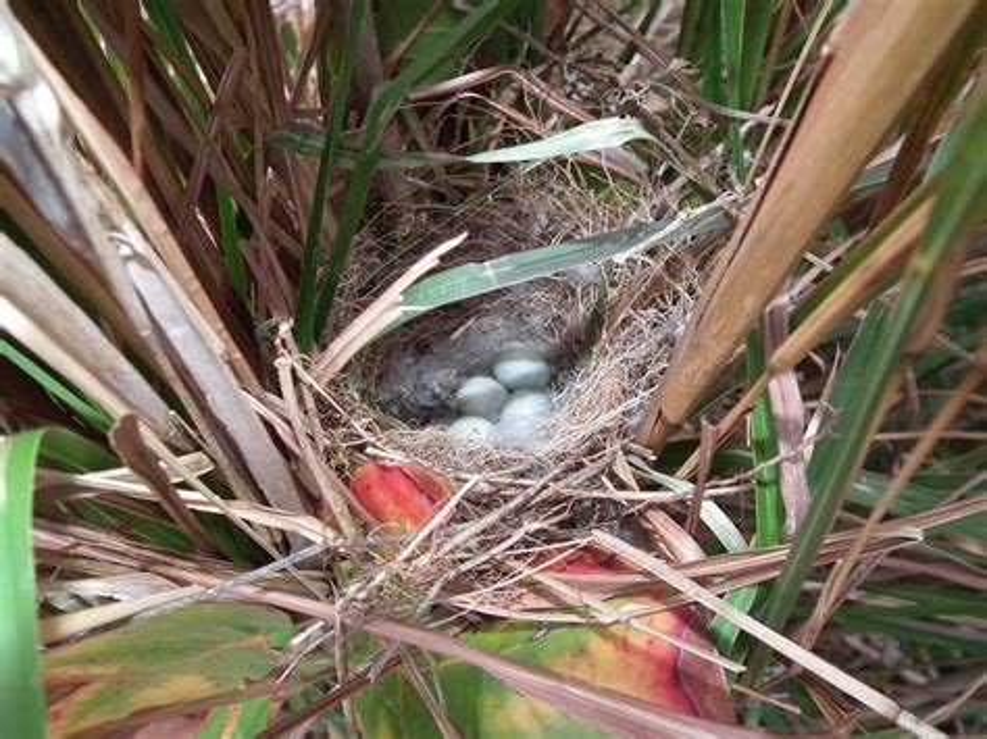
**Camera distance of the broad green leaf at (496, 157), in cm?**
37.9 cm.

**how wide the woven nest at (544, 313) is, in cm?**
About 8.5 cm, judging by the image.

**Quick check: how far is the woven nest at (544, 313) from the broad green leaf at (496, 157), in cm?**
I get 10.4 cm.

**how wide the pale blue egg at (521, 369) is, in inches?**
My estimate is 0.5 in.

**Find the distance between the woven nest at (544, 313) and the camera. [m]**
Maybe 0.477 m.

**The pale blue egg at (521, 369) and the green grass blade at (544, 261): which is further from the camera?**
The pale blue egg lies farther out.

